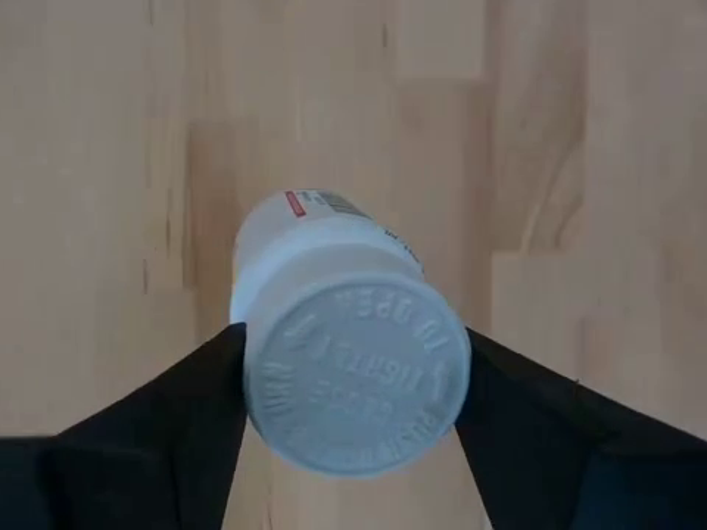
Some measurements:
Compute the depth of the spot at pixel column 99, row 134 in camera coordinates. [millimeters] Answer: around 191mm
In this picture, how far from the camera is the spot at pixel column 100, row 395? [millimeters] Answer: around 199mm
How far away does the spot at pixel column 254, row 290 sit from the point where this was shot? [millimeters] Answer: around 100mm
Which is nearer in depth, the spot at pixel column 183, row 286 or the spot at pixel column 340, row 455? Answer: the spot at pixel column 340, row 455
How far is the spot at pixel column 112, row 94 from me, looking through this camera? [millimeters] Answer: around 191mm
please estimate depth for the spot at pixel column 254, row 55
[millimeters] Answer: around 202mm
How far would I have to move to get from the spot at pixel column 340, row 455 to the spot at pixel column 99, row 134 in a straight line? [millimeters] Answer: around 171mm
